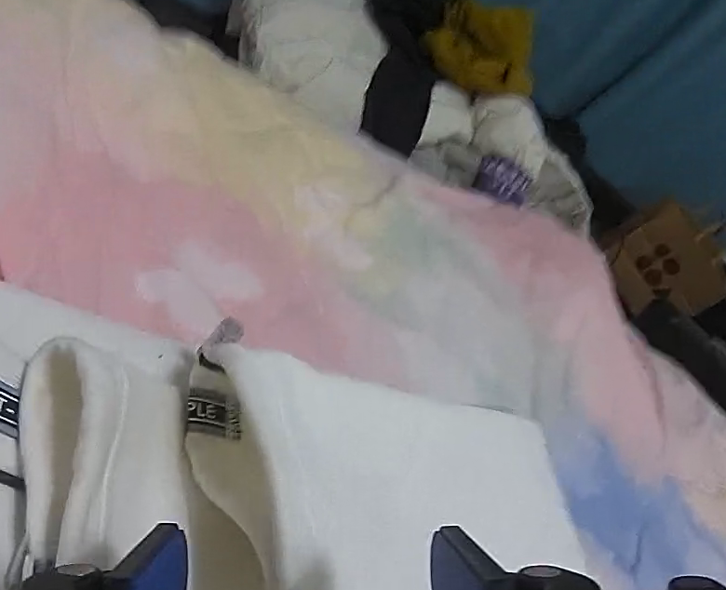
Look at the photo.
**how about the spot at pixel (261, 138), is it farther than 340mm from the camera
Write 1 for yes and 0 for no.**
1

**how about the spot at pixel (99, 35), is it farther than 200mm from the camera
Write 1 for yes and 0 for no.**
1

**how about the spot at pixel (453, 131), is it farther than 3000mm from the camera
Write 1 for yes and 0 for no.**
0

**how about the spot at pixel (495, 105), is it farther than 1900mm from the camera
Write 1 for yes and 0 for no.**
0

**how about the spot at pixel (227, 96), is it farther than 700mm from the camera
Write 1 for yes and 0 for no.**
0

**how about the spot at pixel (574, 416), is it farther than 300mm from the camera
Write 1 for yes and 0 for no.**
1

